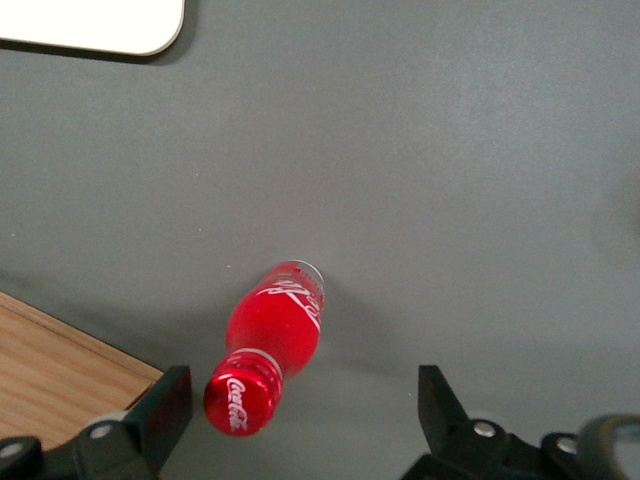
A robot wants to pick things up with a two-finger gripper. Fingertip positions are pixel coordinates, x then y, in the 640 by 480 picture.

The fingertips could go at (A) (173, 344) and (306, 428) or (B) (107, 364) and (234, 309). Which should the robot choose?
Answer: A

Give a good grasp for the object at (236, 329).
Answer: [[217, 317], [307, 398]]

